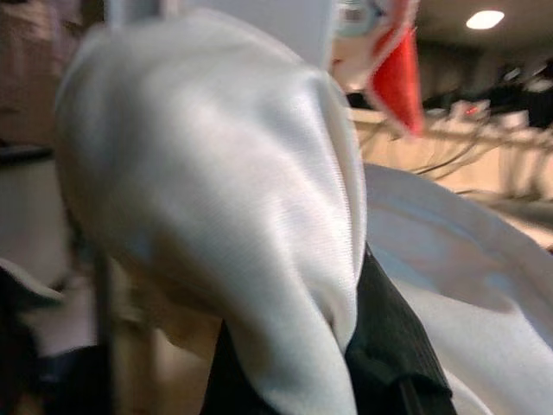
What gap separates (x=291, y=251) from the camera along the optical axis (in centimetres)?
5.5

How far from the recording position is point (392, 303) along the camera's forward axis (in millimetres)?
65

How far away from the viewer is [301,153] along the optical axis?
0.06 m

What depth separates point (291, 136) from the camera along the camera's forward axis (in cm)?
6.0

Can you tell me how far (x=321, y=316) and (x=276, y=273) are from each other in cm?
1.1

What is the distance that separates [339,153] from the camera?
0.06 meters

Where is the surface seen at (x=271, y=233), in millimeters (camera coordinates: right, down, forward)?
(-1, 4, 55)

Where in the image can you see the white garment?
(233, 198)

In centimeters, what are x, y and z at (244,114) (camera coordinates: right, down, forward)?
(-0.6, -1.6, 6.0)

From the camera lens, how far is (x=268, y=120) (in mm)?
60

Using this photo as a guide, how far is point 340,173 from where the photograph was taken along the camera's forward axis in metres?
0.06

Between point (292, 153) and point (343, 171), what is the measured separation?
1.1 centimetres

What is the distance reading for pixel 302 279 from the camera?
0.183ft
